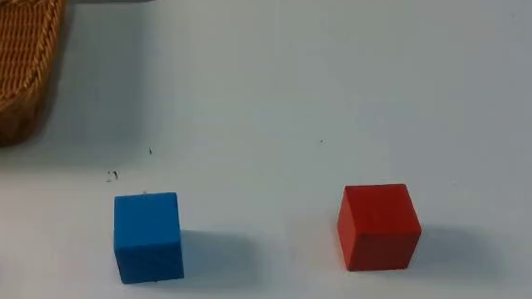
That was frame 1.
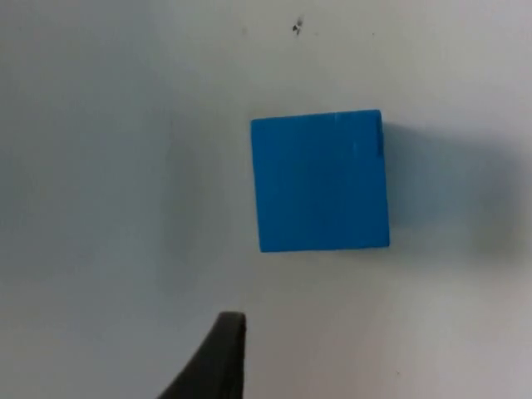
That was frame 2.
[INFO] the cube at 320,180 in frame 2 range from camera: 19.3 cm
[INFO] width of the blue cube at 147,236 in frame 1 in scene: 4.9 cm
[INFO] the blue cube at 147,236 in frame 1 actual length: 6.9 cm
